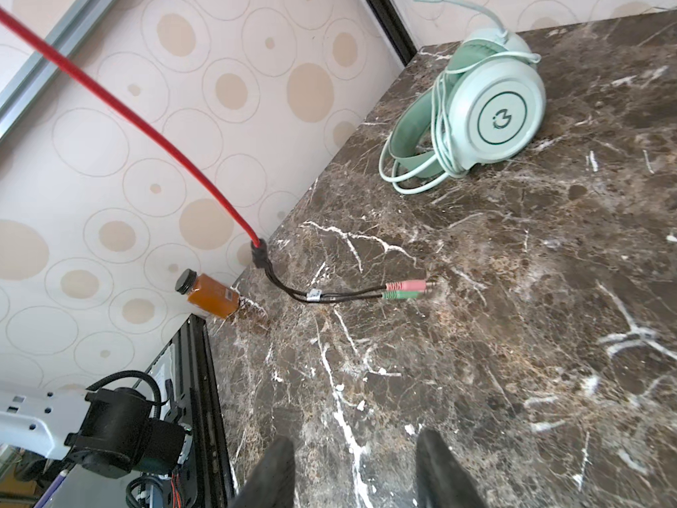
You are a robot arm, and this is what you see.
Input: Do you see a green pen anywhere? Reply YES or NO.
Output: NO
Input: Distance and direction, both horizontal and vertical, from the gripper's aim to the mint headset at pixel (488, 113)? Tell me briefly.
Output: Shift 14.4 cm right and 5.5 cm up.
